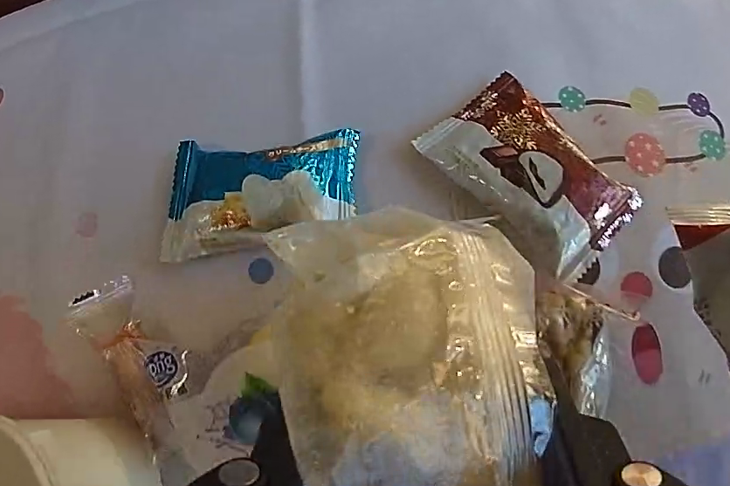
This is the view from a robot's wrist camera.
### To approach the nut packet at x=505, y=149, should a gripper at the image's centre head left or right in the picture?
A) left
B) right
B)

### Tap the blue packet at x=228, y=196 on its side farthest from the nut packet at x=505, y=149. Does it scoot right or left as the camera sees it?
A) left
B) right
B)

